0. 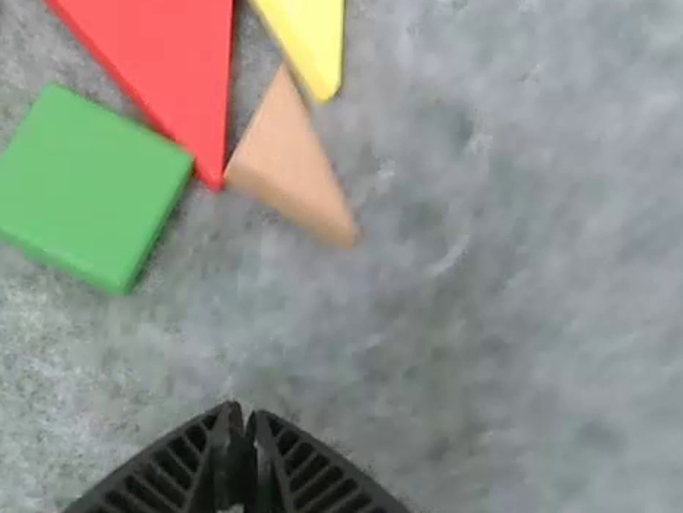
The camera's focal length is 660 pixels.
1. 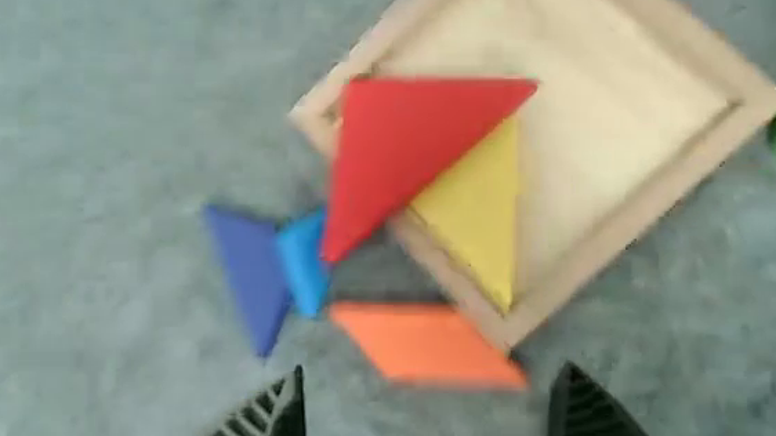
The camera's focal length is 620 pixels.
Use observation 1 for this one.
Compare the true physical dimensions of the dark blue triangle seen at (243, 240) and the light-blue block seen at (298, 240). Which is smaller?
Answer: The light-blue block
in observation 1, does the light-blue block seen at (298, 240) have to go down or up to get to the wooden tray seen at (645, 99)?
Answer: Up
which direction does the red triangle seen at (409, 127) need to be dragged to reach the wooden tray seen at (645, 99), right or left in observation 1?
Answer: Right
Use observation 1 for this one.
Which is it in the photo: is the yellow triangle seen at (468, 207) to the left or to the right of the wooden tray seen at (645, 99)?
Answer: Left
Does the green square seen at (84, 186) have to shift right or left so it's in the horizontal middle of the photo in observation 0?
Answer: Right
